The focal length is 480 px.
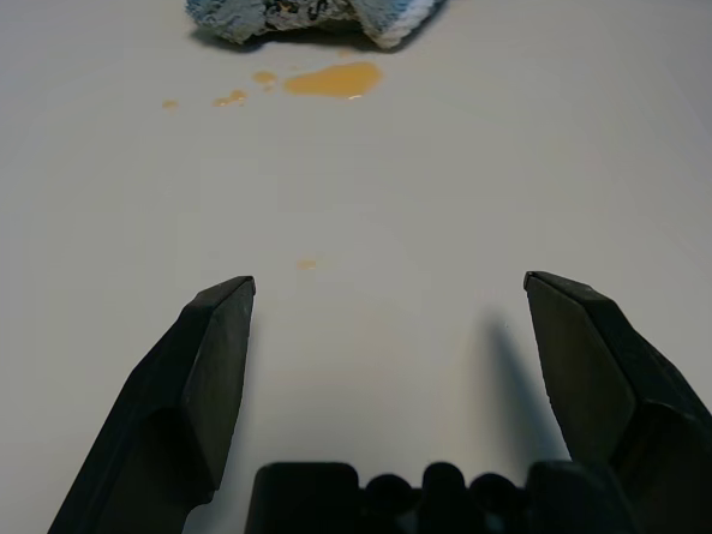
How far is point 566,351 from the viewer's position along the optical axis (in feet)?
0.346

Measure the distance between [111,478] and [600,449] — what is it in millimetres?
82

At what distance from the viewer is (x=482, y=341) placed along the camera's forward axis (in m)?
0.156

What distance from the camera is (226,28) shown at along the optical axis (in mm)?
286

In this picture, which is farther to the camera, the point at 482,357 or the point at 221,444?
the point at 482,357

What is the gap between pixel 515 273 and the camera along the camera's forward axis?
0.568 feet

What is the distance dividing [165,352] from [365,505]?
0.044m

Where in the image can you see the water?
(329, 81)

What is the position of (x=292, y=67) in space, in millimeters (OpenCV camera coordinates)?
(-37, -115, 275)

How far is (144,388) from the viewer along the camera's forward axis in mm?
76

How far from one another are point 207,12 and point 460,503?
30.8 cm

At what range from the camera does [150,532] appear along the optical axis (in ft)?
0.232

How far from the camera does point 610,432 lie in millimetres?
85

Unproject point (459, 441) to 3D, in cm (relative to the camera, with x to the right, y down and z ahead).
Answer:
(3.0, 5.0, 13.5)

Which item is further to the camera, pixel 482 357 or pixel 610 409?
pixel 482 357

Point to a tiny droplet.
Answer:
(307, 264)

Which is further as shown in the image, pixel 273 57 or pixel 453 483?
pixel 273 57

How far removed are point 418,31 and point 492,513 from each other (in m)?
0.300

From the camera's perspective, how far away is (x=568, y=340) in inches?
4.12
